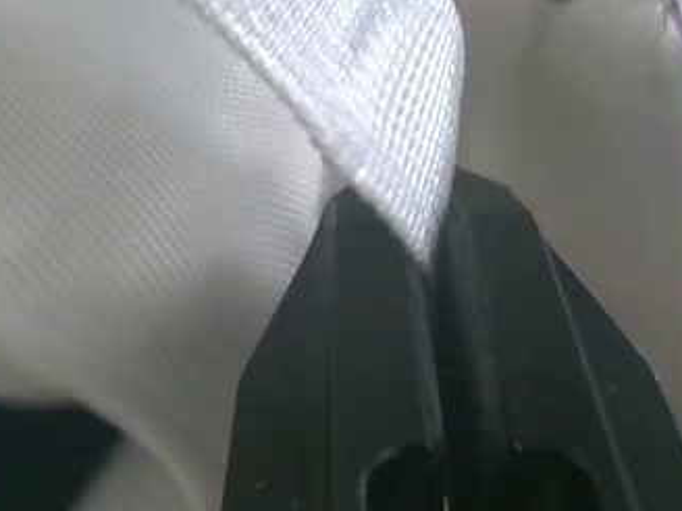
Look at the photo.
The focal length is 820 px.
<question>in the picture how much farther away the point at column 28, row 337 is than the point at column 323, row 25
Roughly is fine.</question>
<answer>2 centimetres</answer>
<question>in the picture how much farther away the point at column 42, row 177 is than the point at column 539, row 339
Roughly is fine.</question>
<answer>3 centimetres</answer>
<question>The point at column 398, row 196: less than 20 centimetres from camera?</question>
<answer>Yes</answer>
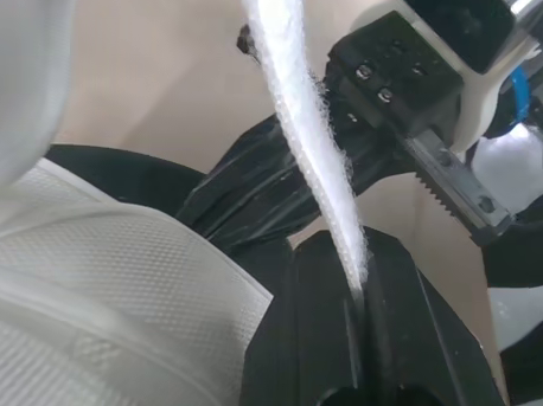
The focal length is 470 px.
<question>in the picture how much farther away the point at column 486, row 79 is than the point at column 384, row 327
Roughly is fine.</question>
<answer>8 centimetres</answer>
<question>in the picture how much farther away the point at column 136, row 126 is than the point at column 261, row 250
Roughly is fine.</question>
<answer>7 centimetres</answer>
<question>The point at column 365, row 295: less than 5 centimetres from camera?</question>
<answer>No</answer>
